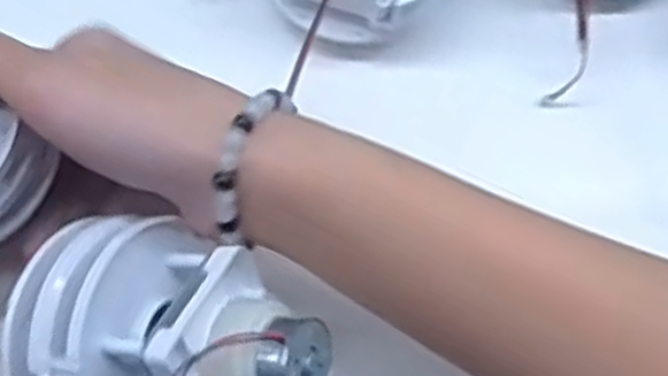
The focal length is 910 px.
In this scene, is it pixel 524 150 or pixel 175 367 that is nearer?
pixel 175 367

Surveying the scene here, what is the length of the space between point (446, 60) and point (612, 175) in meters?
0.08

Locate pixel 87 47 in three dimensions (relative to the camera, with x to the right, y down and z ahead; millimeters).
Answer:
(-74, -42, 271)

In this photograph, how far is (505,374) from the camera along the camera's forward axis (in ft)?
0.80

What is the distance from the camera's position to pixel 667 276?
0.773 feet

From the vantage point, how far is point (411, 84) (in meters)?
0.35

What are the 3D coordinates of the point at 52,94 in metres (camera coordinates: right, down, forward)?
(-0.080, -0.026, 0.256)

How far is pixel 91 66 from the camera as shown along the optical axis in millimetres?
267

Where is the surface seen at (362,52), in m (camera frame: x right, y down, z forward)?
(0.011, -0.051, 0.344)

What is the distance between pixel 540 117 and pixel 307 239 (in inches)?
5.69

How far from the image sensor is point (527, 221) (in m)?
0.24

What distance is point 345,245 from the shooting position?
247 millimetres

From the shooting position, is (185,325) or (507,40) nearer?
(185,325)

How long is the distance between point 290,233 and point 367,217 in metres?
0.02

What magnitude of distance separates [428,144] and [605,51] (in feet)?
0.25

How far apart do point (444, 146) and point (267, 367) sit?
14.6 cm

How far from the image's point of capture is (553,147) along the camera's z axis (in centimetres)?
35.8

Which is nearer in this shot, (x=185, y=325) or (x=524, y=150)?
(x=185, y=325)

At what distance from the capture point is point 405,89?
0.35 meters

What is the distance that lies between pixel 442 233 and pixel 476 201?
0.041 feet

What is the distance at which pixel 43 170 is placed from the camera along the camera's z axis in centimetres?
28.2
